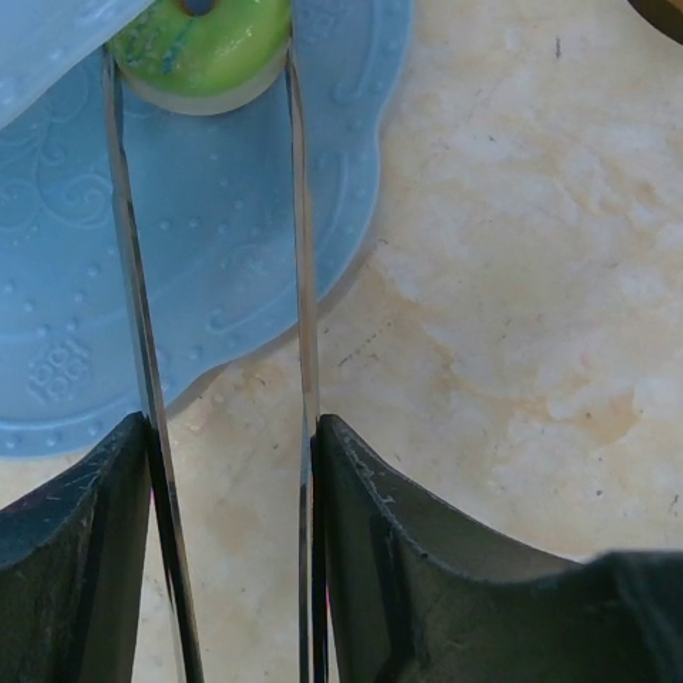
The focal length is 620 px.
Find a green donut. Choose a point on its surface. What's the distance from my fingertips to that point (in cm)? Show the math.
Where the fingertips would meet: pixel (238, 430), depth ≈ 14.9 cm
Green donut: pixel (202, 63), depth ≈ 16.6 cm
Ahead = object depth − fingertip depth = 16.6 − 14.9 = 1.7 cm
Right of the fingertips ≈ -1.0 cm
Down from the fingertips ≈ -9.7 cm
Straight-line distance = √(ahead² + right² + down²) = √(1.7² + (-1.0)² + (-9.7)²) = 9.9 cm
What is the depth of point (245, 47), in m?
0.16
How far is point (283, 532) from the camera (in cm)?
19.8
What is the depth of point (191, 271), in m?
0.20
